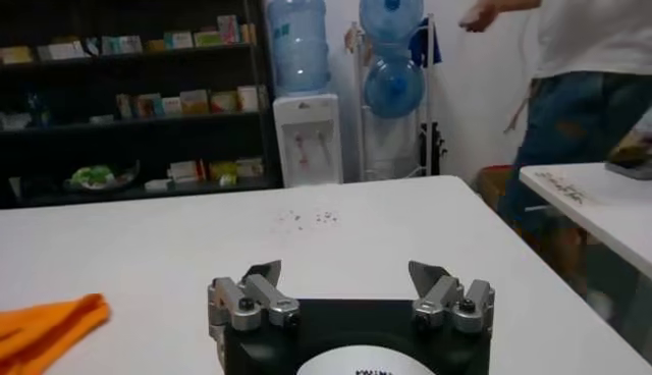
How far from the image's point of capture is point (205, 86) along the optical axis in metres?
1.863

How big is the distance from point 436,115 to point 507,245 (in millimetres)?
1597

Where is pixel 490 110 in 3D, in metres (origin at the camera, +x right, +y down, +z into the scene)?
(0.932, -0.454, 1.925)

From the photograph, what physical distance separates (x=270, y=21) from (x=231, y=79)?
1.534 feet

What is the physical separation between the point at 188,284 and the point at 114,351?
0.371 feet

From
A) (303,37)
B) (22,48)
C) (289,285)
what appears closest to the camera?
(289,285)

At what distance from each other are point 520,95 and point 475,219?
5.571 ft

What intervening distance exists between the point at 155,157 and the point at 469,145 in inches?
74.23

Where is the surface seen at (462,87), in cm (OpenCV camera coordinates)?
(74.7, -57.5, 187.8)

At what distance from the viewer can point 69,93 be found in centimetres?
187.5

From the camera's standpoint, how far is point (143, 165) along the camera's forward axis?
200.8 cm

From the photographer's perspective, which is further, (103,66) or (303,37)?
(103,66)

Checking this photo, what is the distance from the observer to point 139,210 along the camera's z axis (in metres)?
0.708

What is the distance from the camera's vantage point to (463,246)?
47.6 centimetres

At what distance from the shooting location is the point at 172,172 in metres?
1.896

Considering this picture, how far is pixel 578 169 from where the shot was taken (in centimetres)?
59.5

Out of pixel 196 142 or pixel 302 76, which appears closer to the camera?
pixel 302 76

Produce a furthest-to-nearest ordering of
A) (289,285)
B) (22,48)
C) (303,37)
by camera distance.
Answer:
(22,48)
(303,37)
(289,285)

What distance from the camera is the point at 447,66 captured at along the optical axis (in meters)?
1.839

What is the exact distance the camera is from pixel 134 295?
439 millimetres

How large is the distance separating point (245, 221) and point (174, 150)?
1.587m

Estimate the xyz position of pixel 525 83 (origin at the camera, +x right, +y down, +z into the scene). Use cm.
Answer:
(110.2, -59.6, 186.7)
